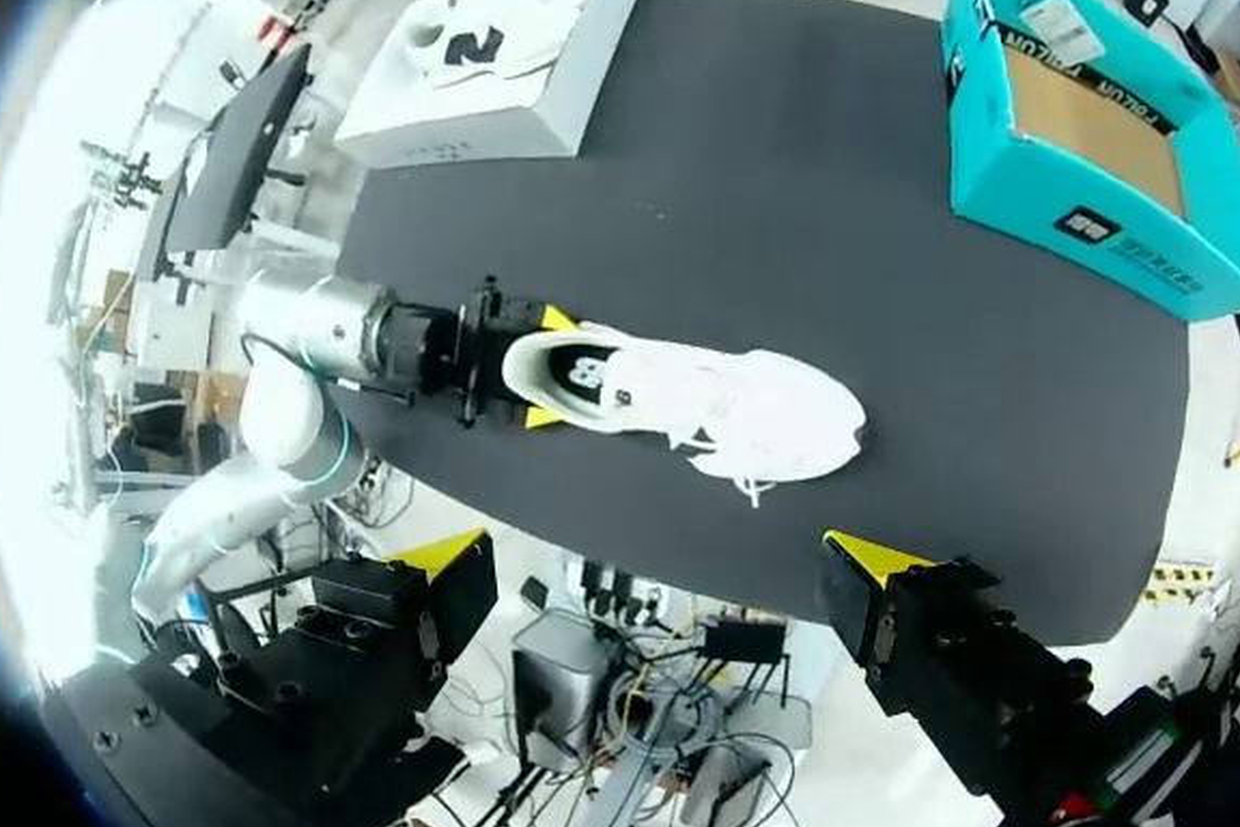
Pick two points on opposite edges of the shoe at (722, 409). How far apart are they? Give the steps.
True span ≈ 25.2 cm
Opposite edges: (552, 332), (844, 464)
Span in pixels = √((844 − 552)² + (464 − 332)²) = 320 px
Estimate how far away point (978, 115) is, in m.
0.270
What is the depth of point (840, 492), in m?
0.375
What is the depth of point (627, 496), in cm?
42.6
